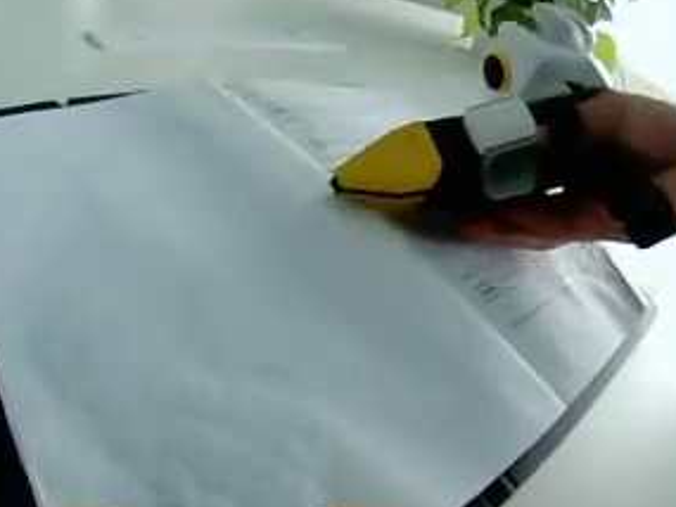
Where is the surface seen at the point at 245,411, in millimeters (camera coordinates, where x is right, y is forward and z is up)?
(-28, 150, -50)

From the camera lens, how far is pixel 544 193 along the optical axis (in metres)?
0.254

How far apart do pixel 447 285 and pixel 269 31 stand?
439mm

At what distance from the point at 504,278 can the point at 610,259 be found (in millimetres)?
121

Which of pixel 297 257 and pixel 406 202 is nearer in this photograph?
pixel 297 257

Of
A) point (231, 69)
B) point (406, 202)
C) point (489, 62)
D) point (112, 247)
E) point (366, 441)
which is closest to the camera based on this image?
point (366, 441)

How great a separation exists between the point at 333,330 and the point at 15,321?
11.7cm

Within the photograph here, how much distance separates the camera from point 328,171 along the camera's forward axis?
0.901ft

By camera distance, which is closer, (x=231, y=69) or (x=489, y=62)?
(x=489, y=62)

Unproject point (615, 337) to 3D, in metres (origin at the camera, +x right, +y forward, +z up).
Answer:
(0.160, 0.249, -0.043)

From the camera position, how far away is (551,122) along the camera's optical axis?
23.6 centimetres

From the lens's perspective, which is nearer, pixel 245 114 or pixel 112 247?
pixel 112 247

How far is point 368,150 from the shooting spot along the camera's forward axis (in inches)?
9.48

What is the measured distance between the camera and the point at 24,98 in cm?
27.5

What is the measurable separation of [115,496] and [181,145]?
7.79 inches

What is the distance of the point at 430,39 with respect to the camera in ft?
2.813

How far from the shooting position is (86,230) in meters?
0.191

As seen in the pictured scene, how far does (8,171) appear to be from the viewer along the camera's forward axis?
8.14 inches

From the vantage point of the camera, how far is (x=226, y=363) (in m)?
0.162

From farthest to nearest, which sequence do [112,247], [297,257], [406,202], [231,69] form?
[231,69] > [406,202] > [297,257] > [112,247]

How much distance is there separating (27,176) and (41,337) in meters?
0.106

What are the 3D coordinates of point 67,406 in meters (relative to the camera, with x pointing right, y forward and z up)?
(-0.080, 0.129, -0.046)

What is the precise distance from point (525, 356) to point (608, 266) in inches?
5.57
